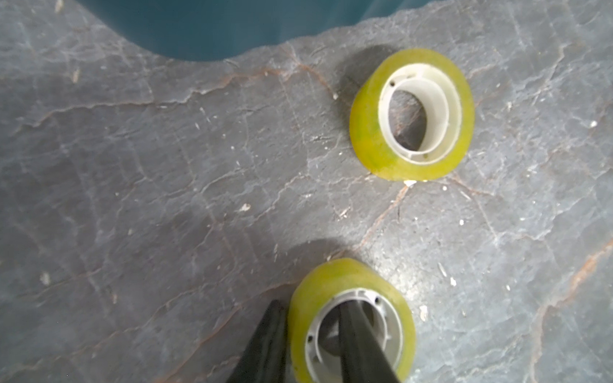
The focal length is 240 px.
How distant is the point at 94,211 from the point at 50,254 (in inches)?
0.76

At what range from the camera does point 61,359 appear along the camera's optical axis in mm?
89

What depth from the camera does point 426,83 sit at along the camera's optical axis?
9.5cm

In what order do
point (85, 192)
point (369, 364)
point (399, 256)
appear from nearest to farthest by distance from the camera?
point (369, 364) < point (85, 192) < point (399, 256)

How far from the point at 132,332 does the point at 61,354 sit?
2.3 cm

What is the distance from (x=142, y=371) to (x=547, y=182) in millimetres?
195

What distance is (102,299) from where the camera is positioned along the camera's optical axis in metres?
0.09

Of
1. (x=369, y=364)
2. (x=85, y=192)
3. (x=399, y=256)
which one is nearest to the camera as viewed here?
(x=369, y=364)

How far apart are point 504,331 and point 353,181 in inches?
3.92

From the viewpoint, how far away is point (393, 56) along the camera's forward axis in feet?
0.29

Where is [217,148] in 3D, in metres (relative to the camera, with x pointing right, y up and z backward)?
(-0.035, 0.016, -0.095)

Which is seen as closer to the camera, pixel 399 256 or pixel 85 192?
pixel 85 192

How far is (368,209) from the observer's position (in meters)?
0.11

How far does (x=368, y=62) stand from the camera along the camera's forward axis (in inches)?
4.09

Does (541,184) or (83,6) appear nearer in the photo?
(83,6)

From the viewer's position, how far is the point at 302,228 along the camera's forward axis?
0.333 ft

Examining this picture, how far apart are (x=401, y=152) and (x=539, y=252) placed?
94mm

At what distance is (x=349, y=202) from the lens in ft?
0.34

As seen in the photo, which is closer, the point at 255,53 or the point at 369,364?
the point at 369,364

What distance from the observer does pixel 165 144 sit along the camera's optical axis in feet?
0.30

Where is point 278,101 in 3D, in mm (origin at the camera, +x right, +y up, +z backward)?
(-11, 35, -98)

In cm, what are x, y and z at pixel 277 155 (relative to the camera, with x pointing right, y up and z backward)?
(-1.2, 1.4, -9.9)

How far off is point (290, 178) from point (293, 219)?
0.051 ft
